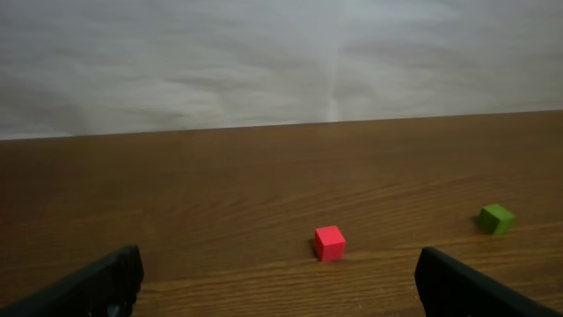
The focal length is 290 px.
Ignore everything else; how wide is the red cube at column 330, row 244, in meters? It measures about 0.034 m.
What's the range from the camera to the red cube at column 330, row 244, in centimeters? 30.8 cm.
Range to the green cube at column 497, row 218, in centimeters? I'd say 35.2 cm.
